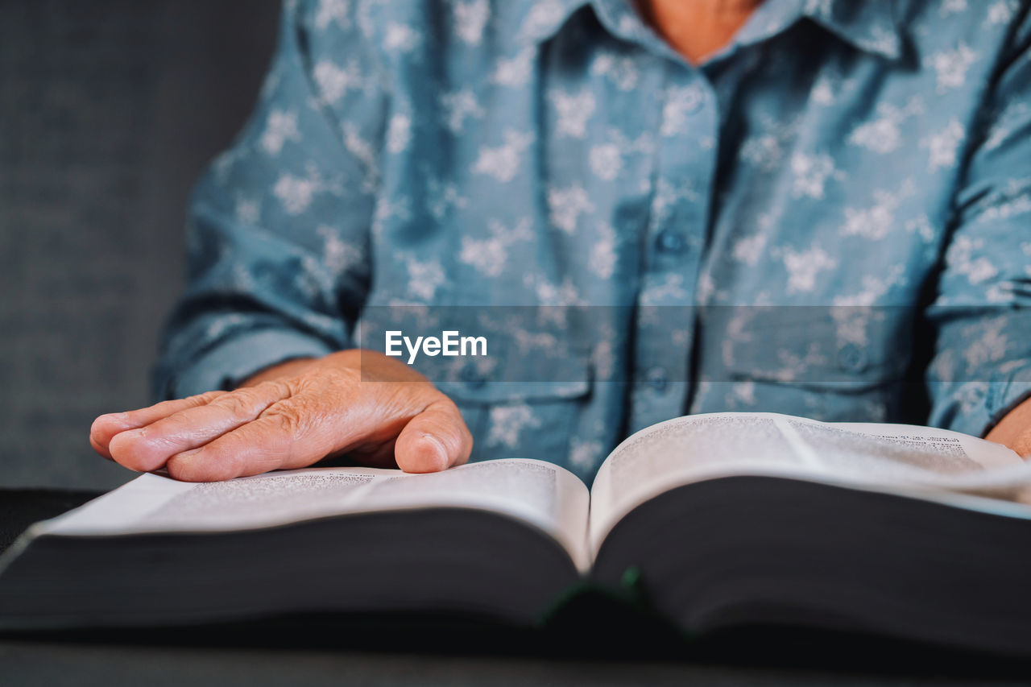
Next: the book page seen at [338, 496] or the shirt pocket seen at [821, 362], which is closer to the camera?
A. the shirt pocket
B. the book page

B.

Which has the larger depth value, the button placket or the point at [933, 509]?
A. the point at [933, 509]
B. the button placket

B.

Tell me the distance from the viewpoint to the shirt cuff seen at [242, 360].
A. 23.6 centimetres
B. 42.0 centimetres

B.

Distance of the point at [542, 67] from the lens?
A. 220.2 centimetres
B. 80.4 centimetres
C. 48.6 centimetres
D. 133.1 centimetres

C.

